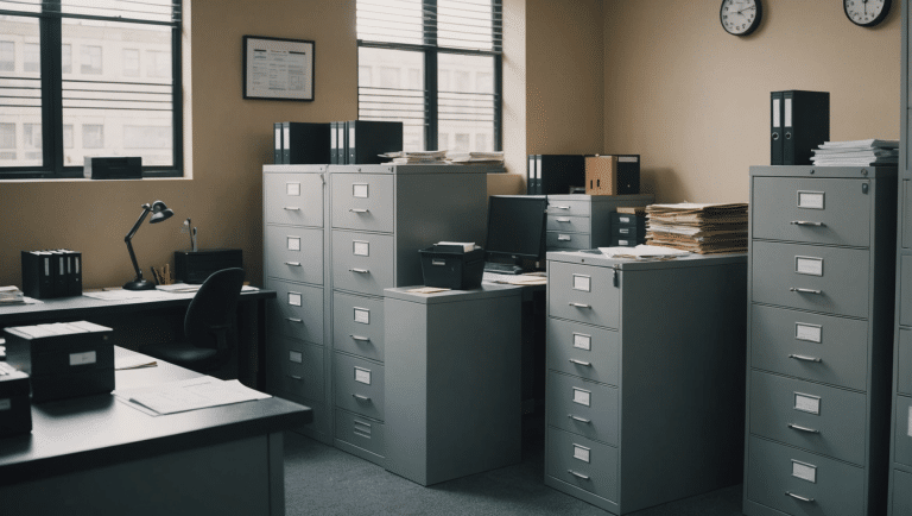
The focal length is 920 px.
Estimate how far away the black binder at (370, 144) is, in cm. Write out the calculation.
Edges: (345, 142), (403, 142)
Real size ≈ 28.4 cm
Size in the image = 403 − 345 = 58 px
Distance from the camera = focal length × real size / size in the image = 920 × 28.4 / 58 = 450.5 cm
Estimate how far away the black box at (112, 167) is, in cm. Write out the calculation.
Edges: (83, 167), (142, 168)
Real size ≈ 29.5 cm
Size in the image = √((142 − 83)² + (168 − 167)²) = 59 px
Distance from the camera = focal length × real size / size in the image = 920 × 29.5 / 59 = 460.0 cm
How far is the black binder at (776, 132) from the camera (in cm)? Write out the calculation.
Edges: (776, 91), (776, 165)
Real size ≈ 27.9 cm
Size in the image = 165 − 91 = 74 px
Distance from the camera = focal length × real size / size in the image = 920 × 27.9 / 74 = 346.9 cm
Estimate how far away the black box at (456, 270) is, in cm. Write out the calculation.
Edges: (421, 267), (484, 267)
Real size ≈ 27.3 cm
Size in the image = 484 − 421 = 63 px
Distance from the camera = focal length × real size / size in the image = 920 × 27.3 / 63 = 398.7 cm
